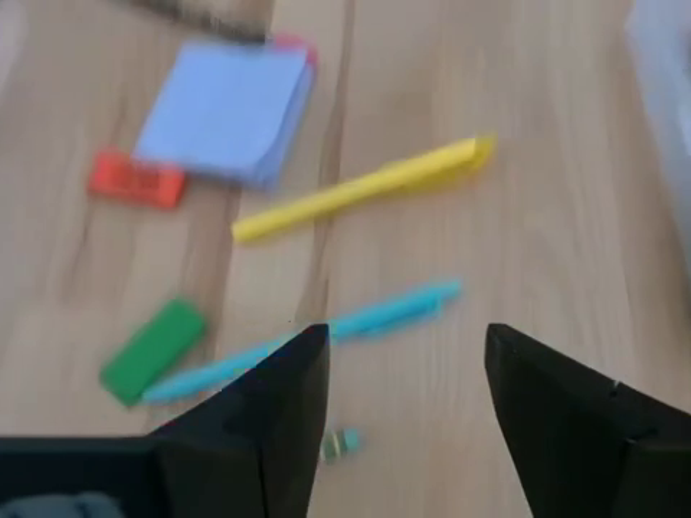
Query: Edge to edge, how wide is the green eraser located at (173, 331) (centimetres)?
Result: Best guess: 2.2 centimetres.
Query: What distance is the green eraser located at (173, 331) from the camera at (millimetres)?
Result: Roughly 202 millimetres.
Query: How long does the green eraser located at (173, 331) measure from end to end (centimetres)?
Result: Around 4.8 centimetres, longest side.
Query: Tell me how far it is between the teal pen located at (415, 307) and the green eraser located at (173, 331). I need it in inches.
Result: Around 4.2 inches.
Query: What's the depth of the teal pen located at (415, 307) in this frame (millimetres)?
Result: Its depth is about 208 millimetres.
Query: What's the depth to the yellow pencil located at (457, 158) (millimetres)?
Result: The yellow pencil located at (457, 158) sits about 228 millimetres away.
